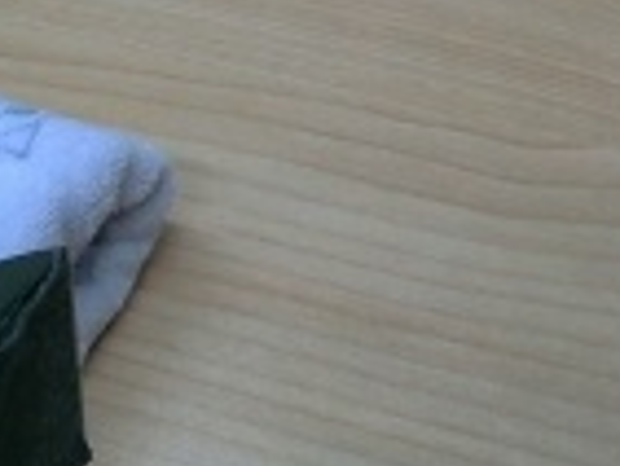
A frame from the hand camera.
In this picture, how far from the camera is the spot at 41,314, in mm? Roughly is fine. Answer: 89 mm from the camera.
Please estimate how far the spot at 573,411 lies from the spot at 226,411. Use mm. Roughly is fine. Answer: Approximately 56 mm.
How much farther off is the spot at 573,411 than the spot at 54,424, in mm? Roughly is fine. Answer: Estimated 57 mm.
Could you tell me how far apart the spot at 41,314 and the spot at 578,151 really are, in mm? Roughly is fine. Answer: ~124 mm
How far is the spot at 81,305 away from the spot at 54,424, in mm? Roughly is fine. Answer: My estimate is 70 mm.
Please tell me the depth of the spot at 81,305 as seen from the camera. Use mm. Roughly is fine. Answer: About 161 mm.
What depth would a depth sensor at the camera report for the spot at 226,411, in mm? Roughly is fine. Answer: I'd estimate 157 mm.
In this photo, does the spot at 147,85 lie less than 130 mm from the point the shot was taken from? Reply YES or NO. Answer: NO
